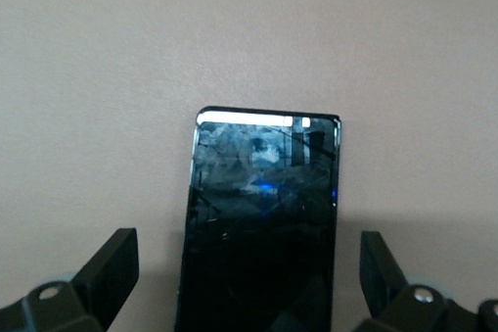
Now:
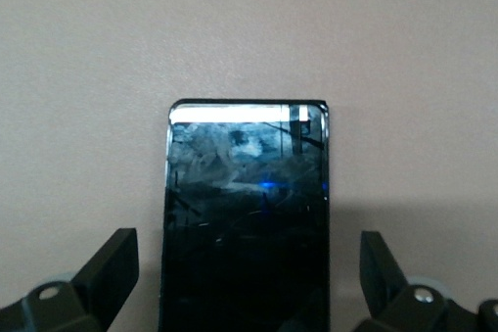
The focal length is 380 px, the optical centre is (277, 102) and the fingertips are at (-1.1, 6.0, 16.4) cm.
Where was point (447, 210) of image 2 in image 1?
[444, 222]
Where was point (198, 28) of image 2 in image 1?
[225, 42]
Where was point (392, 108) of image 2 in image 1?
[399, 126]
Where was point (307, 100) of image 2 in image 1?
[322, 114]
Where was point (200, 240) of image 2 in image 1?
[218, 235]
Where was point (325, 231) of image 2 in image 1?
[331, 234]
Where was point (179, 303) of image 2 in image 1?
[196, 291]
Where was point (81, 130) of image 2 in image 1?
[114, 129]
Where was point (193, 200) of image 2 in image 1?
[214, 198]
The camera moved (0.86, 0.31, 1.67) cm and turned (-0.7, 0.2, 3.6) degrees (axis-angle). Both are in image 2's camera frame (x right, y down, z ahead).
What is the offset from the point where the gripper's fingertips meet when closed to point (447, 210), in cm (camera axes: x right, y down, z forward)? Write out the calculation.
In image 1: (444, 222)
Lens distortion: small
Without the rotation = (444, 222) rotated by (0.7, -0.2, -3.6) degrees = (449, 206)
Shift in y = 206 - 210 = -4 px, too small to triangulate
Depth by eye ≈ 17.4 cm
Right of the camera = (x - centre x) * depth / focal length = (447 - 277) * 17.4 / 380 = 7.8 cm
Down from the camera = (y - centre y) * depth / focal length = (210 - 102) * 17.4 / 380 = 4.9 cm
From the fingertips = (right, down, depth) - fingertips = (7.8, 4.9, 17.4) - (-1.1, 6.0, 16.4) = (8.9, -1.1, 1.0) cm
Is that point where the fingertips would close? no
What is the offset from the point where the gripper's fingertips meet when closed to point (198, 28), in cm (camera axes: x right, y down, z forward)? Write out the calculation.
In image 1: (225, 42)
Lens distortion: small
Without the rotation = (225, 42) rotated by (0.7, -0.2, -3.6) degrees = (220, 41)
Shift in x = 220 - 198 = 22 px
Pixels from centre = 220 - 277 = -57 px
Depth = (focal length * move right - pixels from centre * move ahead) / shift = (380 * 0.86 - (-57) * 1.67) / 22 = (326.8 - (-95.19)) / 22 = 421.99 / 22 = 19.2 cm
Right of the camera = (x - centre x) * depth / focal length = (198 - 277) * 19.2 / 380 = -4.0 cm
Down from the camera = (y - centre y) * depth / focal length = (28 - 102) * 19.2 / 380 = -3.7 cm
From the fingertips = (right, down, depth) - fingertips = (-4.0, -3.7, 19.2) - (-1.1, 6.0, 16.4) = (-2.9, -9.7, 2.8) cm
Is that point where the fingertips would close? no
